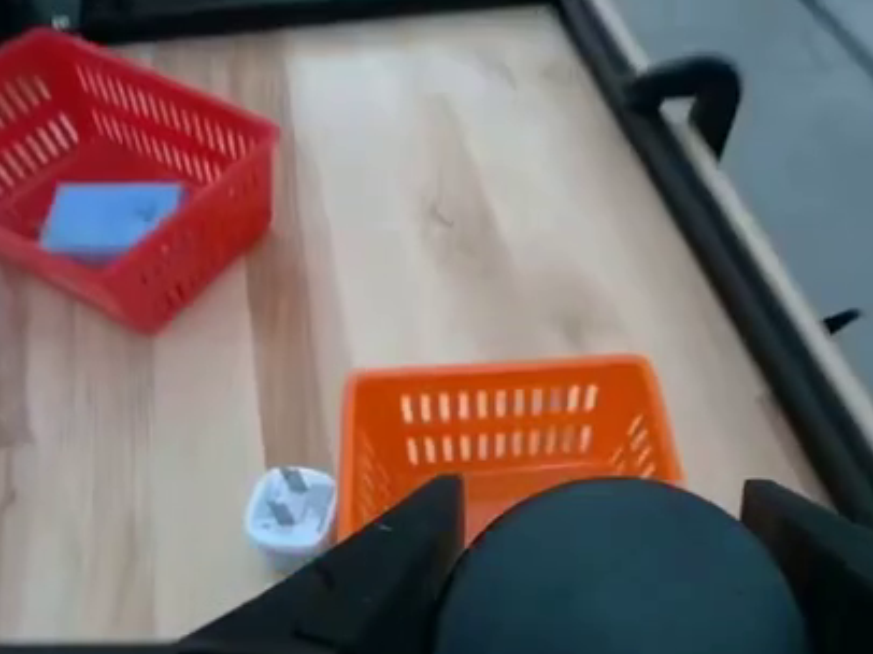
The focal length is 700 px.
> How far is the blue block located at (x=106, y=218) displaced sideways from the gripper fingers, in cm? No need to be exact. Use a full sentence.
The lateral shift required before the jaws line up with the blue block located at (x=106, y=218) is 21 centimeters left.
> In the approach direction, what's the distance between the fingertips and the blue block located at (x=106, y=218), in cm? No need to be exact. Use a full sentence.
The along-axis distance from the fingertips to the blue block located at (x=106, y=218) works out to 23 centimeters.
